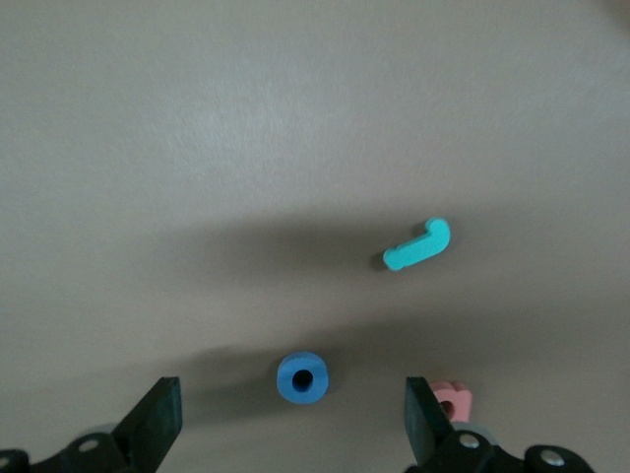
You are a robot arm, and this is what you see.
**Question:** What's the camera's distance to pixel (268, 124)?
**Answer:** About 6.9 inches from the camera.

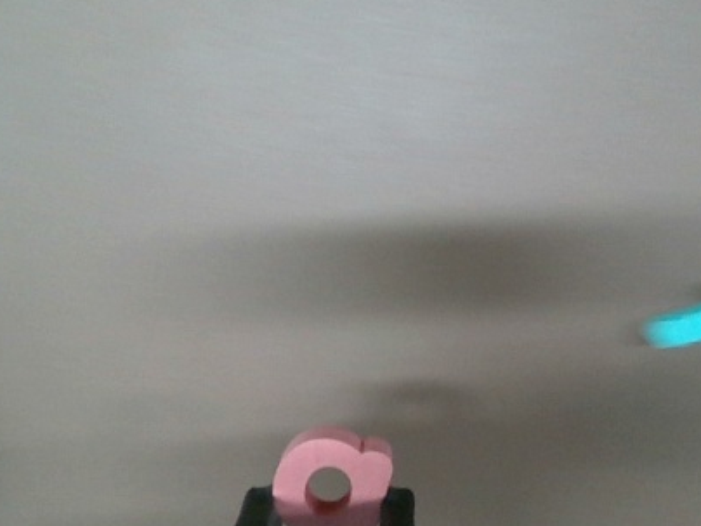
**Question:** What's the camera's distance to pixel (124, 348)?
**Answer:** About 9.3 inches from the camera.

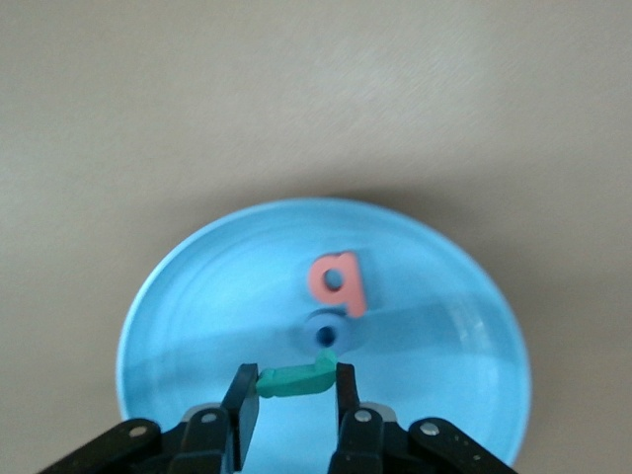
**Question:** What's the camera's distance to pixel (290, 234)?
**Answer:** About 7.2 inches from the camera.

